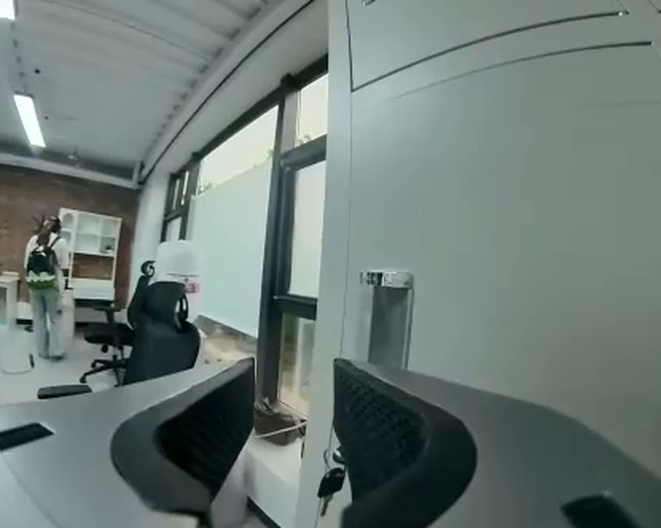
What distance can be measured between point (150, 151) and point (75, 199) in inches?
58.26

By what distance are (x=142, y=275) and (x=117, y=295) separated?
176.9 cm

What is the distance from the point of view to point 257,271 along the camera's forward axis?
1.559m

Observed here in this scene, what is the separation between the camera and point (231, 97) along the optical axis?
5.445ft

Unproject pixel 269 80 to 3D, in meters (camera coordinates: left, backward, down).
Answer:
(0.419, -1.503, -1.406)

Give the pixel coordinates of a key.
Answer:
(330, 484)

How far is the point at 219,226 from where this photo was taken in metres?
1.949

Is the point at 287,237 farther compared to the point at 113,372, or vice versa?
the point at 113,372

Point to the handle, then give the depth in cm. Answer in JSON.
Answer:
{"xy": [387, 314], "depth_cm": 17.5}

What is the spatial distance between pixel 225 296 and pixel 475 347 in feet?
6.286

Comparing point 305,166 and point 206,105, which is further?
point 206,105

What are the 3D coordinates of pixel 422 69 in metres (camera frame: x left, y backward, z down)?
(-0.083, -0.164, -0.160)

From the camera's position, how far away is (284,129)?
1436 mm

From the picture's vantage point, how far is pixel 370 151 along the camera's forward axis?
7.64 inches

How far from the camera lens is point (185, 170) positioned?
2800 millimetres

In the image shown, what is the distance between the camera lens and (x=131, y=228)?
316.8cm

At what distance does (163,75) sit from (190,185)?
4.383 ft

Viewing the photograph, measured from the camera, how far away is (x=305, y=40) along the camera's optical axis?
1162 mm

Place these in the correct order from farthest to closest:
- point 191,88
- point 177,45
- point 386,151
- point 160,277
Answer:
point 191,88 > point 177,45 > point 160,277 > point 386,151
